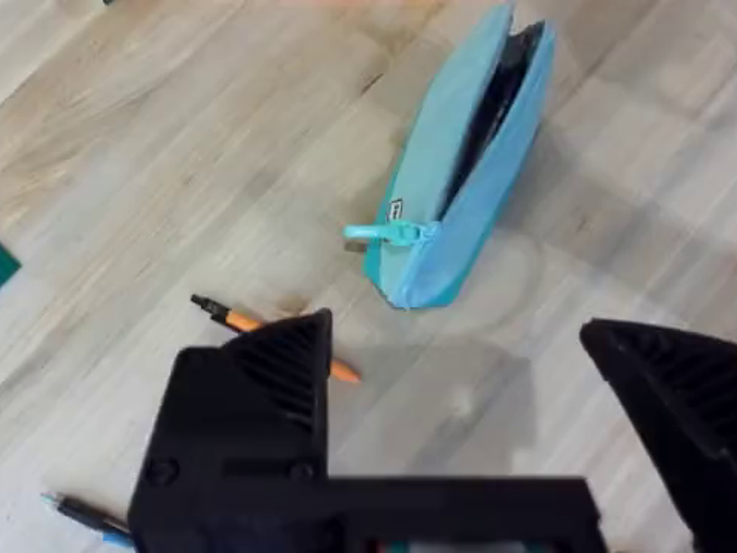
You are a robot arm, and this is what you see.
### As seen in the photo, which lies farther from the camera: the bench @ (154, 169) or the black pen @ (76, 512)? Tell me briefly.
It's the bench.

### Give the depth of the bag @ (469, 162) relative to the camera. Tell me briefly.
Roughly 0.384m.

### Can you tell how far the surface at (117, 504) is from the camera? Tell me briefly.
Depth: 0.400m.

### I want to know how far the surface at (677, 123) is from the camera. Tell me briefly.
0.489m.

### How far off is the bench @ (154, 169) from the surface at (505, 326)? Tell me briefly.
That's roughly 0.312m.

### I want to know how far the surface at (48, 157) is from the camera. Tell me briefly.
I'd say 0.452m.

